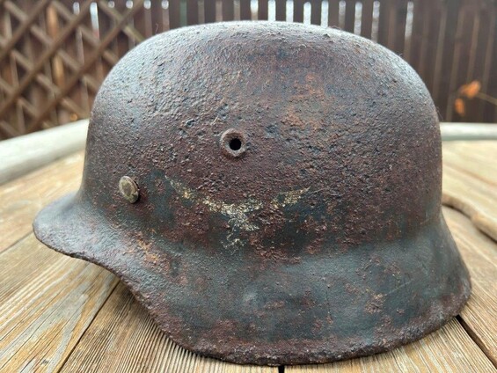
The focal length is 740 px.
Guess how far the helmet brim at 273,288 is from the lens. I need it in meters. 0.474 m.
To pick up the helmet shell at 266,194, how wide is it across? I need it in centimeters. 22.3 cm.
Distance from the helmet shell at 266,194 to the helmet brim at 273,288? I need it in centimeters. 6.0 cm.
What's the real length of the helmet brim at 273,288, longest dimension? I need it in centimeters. 27.8 cm.
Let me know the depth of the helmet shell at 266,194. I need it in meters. 0.470 m.
